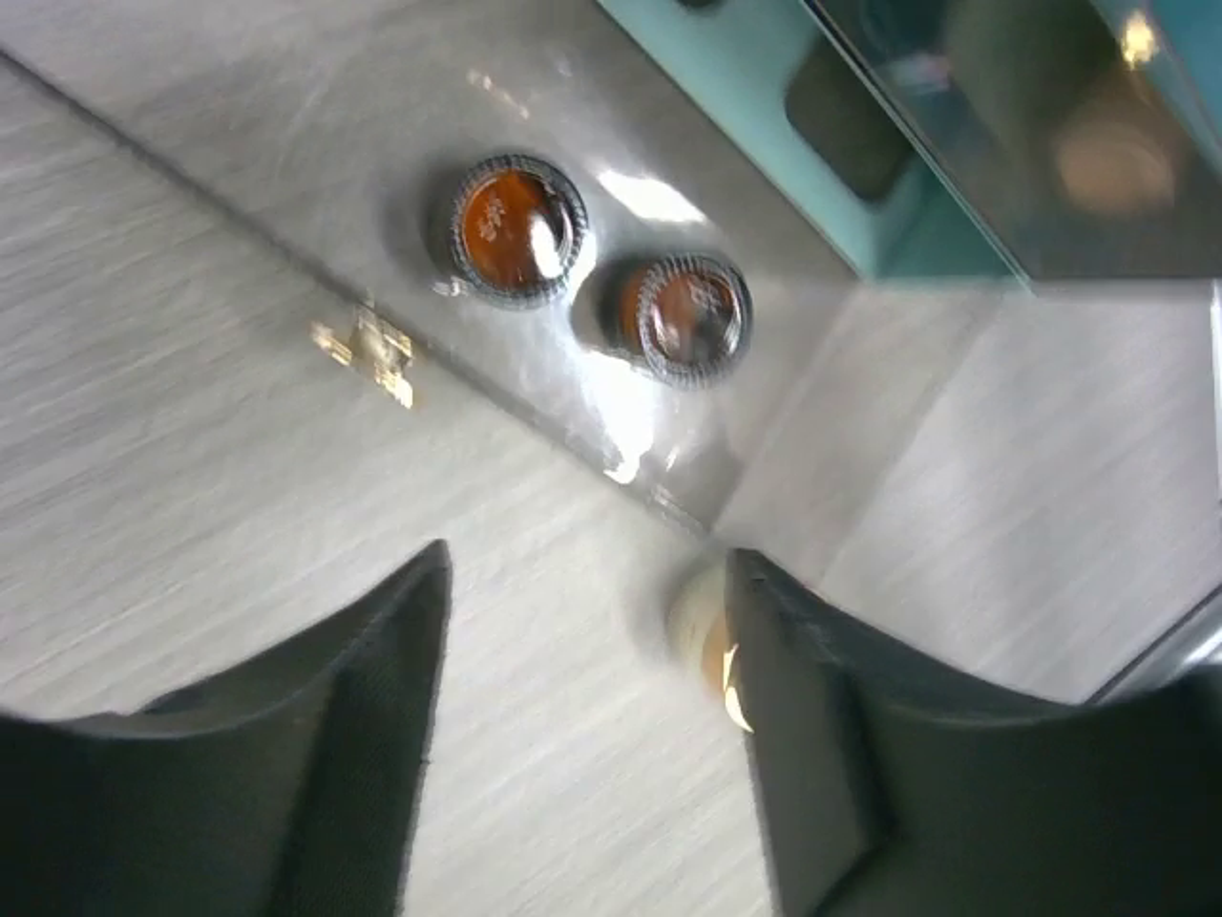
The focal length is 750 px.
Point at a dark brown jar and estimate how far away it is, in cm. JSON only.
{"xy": [520, 224], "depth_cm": 22.9}
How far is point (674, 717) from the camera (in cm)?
33.6
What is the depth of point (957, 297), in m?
0.358
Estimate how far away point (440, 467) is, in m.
0.268
